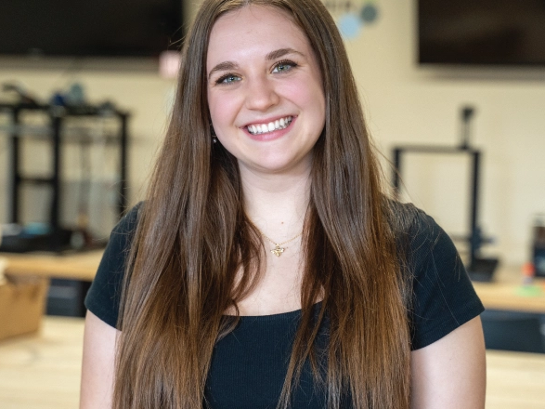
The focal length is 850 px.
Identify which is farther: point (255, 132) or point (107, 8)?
point (107, 8)

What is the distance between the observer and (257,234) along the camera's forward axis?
149 centimetres

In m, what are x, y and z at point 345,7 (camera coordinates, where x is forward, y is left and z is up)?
(4.06, -0.35, 0.93)

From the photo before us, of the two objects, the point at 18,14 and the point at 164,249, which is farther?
the point at 18,14

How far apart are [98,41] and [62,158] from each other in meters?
0.64

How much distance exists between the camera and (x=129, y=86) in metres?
4.36

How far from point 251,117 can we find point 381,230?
281mm

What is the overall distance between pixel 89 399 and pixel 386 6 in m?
2.99

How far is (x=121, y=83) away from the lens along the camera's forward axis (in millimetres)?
4363

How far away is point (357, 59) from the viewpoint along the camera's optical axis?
160 inches

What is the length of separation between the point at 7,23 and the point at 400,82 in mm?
1999

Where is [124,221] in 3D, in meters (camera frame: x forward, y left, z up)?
(1.53, 0.26, -0.03)

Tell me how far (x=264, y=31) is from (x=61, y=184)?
10.6 ft

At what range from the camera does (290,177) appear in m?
1.46

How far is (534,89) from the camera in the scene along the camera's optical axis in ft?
12.6

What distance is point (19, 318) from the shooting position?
2124mm

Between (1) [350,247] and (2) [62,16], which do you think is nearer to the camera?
(1) [350,247]

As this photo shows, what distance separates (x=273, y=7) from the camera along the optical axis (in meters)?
1.41

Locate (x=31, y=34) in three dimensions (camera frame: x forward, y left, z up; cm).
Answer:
(433, 122, 86)

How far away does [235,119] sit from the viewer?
141 cm

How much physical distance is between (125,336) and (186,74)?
1.47 feet
